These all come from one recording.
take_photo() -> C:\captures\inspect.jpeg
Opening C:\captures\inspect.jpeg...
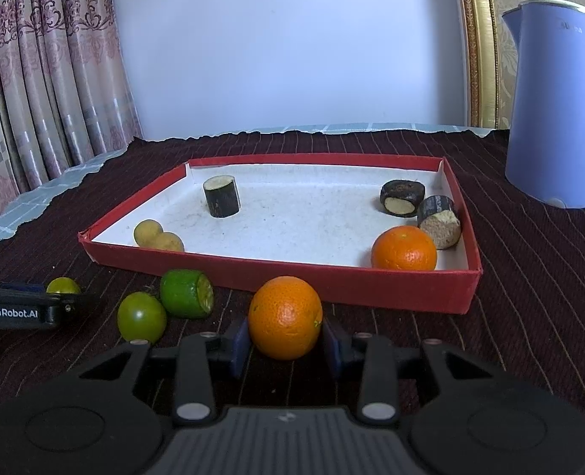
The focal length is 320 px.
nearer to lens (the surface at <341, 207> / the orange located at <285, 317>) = orange located at <285, 317>
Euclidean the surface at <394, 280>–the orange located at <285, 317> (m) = 0.070
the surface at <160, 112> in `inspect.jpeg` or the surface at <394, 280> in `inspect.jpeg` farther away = surface at <160, 112> in `inspect.jpeg`
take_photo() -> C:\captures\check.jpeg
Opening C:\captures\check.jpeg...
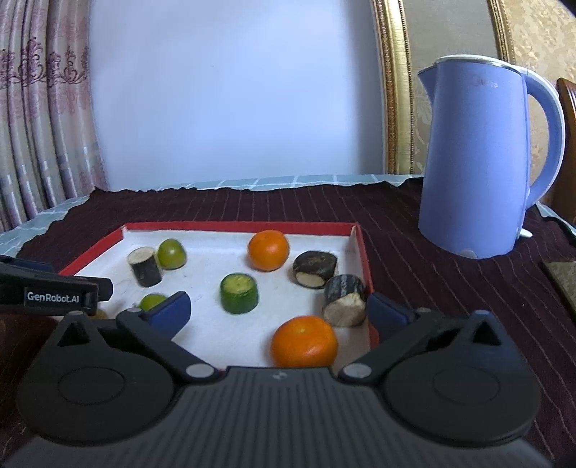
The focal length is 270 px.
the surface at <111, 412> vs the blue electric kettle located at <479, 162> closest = surface at <111, 412>
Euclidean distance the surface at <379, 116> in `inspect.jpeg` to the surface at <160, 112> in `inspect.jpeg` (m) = 0.839
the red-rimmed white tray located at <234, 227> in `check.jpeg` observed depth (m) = 0.314
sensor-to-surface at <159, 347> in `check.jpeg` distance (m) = 0.065
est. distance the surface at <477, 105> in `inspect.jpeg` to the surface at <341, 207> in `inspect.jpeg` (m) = 0.561
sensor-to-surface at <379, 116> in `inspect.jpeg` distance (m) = 0.833
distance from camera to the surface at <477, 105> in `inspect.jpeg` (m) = 0.596
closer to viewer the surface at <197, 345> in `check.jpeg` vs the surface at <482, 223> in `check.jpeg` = surface at <197, 345> in `check.jpeg`
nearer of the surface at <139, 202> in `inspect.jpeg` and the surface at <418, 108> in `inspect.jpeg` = surface at <139, 202> in `inspect.jpeg`
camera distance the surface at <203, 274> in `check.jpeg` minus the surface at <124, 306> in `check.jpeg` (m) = 0.045
